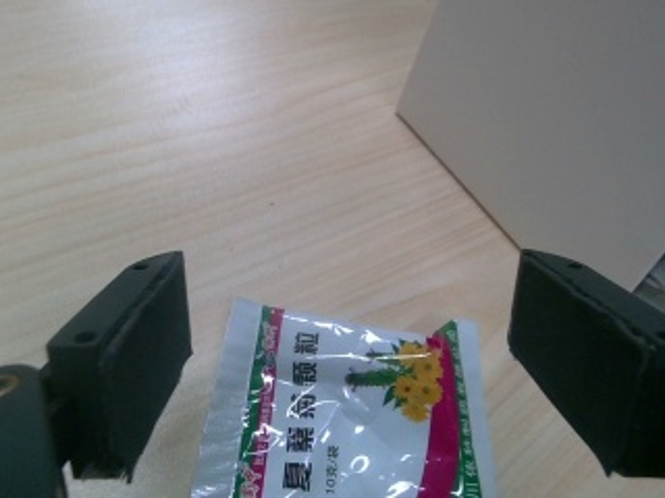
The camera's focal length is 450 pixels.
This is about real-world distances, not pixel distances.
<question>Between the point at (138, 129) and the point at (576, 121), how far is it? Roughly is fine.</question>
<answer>16cm.</answer>
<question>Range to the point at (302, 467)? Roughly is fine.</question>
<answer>12cm.</answer>
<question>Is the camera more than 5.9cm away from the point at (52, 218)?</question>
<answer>Yes.</answer>
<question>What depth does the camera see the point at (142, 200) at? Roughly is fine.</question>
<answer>16cm.</answer>
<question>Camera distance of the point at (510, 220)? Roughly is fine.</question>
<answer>18cm.</answer>
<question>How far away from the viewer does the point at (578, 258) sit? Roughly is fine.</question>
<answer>16cm.</answer>
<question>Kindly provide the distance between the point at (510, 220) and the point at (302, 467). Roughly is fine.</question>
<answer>12cm.</answer>
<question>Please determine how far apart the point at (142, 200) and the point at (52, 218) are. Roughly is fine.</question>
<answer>3cm.</answer>
